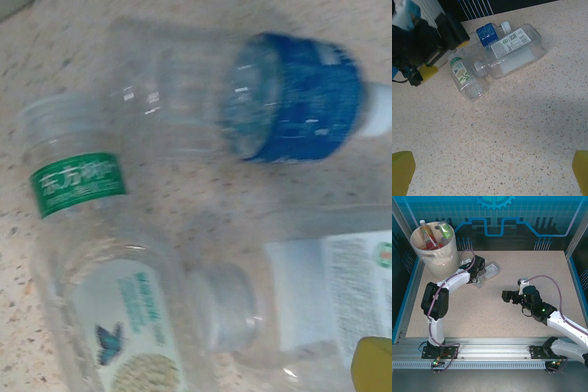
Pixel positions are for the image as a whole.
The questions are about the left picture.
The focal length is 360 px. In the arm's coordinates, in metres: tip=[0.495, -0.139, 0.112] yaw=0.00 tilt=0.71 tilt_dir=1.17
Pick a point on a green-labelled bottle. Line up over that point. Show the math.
Green-labelled bottle: at (117, 324)
Spot straight below the gripper: (139, 335)
Gap right in the picture ≈ -0.008 m
Gap up in the picture ≈ 0.004 m
Picture right, in the arm's axes = (cos(yaw), sin(yaw)) = (cos(0.00), sin(0.00)) = (1.000, 0.000)
Picture up, in the arm's axes = (-sin(yaw), cos(yaw)) = (0.000, 1.000)
Move = gap right * picture right + gap up * picture up = -0.008 * (1.000, 0.000) + 0.004 * (0.000, 1.000) = (-0.008, 0.004) m
New position = tip + move = (0.495, -0.139) + (-0.008, 0.004) = (0.487, -0.135) m
Distance to move = sqrt((-0.008)^2 + 0.004^2) = 0.009 m
Lined up before moving (within 0.02 m)? 0.009 < 0.02, so yes
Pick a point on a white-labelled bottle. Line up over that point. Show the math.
White-labelled bottle: at (376, 278)
Spot straight below the gripper: (139, 335)
Gap right in the picture ≈ 0.116 m
Gap up in the picture ≈ 0.022 m
Picture right, in the arm's axes = (cos(yaw), sin(yaw)) = (cos(0.00), sin(0.00)) = (1.000, 0.000)
Picture up, in the arm's axes = (-sin(yaw), cos(yaw)) = (0.000, 1.000)
Move = gap right * picture right + gap up * picture up = 0.116 * (1.000, 0.000) + 0.022 * (0.000, 1.000) = (0.116, 0.022) m
New position = tip + move = (0.495, -0.139) + (0.116, 0.022) = (0.611, -0.117) m
Distance to move = sqrt(0.116^2 + 0.022^2) = 0.118 m
Lined up before moving (within 0.02 m)? 0.118 >= 0.02, so no
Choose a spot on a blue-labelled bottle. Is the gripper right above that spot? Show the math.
Blue-labelled bottle: at (288, 97)
Spot straight below the gripper: (139, 335)
Gap right in the picture ≈ 0.064 m
Gap up in the picture ≈ 0.099 m
Picture right, in the arm's axes = (cos(yaw), sin(yaw)) = (cos(0.00), sin(0.00)) = (1.000, 0.000)
Picture up, in the arm's axes = (-sin(yaw), cos(yaw)) = (0.000, 1.000)
Move = gap right * picture right + gap up * picture up = 0.064 * (1.000, 0.000) + 0.099 * (0.000, 1.000) = (0.064, 0.099) m
New position = tip + move = (0.495, -0.139) + (0.064, 0.099) = (0.559, -0.040) m
Distance to move = sqrt(0.064^2 + 0.099^2) = 0.118 m
Lined up (within 0.02 m)? 0.118 >= 0.02, so no
